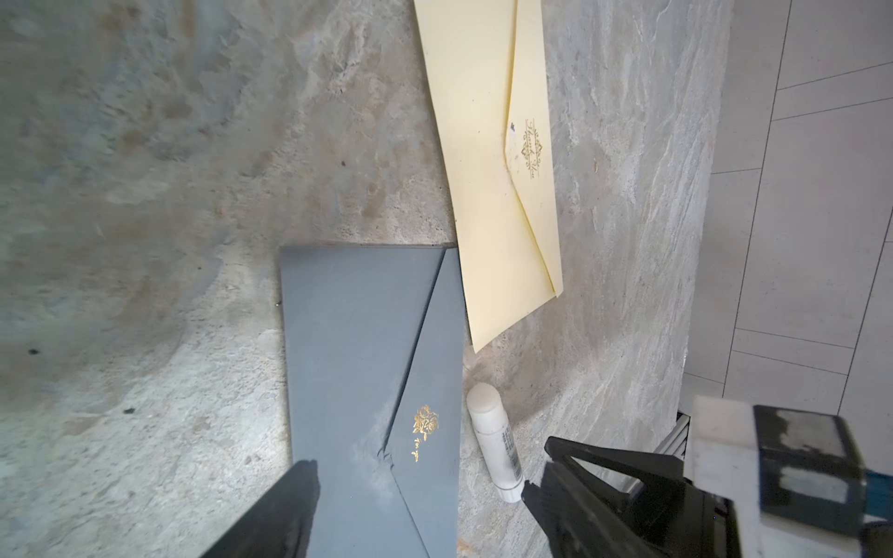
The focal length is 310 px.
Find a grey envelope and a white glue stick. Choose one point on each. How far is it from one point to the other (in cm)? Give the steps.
Grey envelope: at (373, 303), depth ≈ 16.7 cm
White glue stick: at (482, 400), depth ≈ 22.2 cm
Offset across the image ≈ 9.4 cm
Depth offset = 22.2 - 16.7 = 5.5 cm
Distance = √(offset across the image² + depth offset²) = √(9.4² + 5.5²) = 10.9 cm
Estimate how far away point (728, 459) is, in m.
0.123
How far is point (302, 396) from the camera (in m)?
0.151
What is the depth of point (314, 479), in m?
0.092
